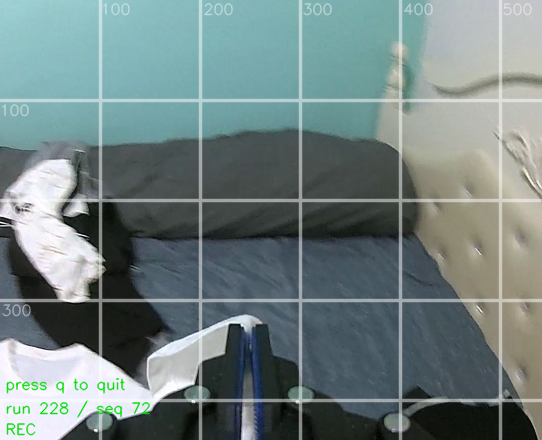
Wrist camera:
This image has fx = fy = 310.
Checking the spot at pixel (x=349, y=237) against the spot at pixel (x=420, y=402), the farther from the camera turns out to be the spot at pixel (x=349, y=237).
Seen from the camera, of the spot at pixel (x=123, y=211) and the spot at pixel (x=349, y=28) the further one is the spot at pixel (x=349, y=28).
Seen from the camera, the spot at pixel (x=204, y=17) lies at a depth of seventy-nine centimetres.
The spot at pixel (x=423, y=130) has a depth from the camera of seventy-eight centimetres.
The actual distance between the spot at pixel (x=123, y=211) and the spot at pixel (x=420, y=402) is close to seventy-six centimetres.
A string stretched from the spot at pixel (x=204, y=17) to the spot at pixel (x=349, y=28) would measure forty-five centimetres.
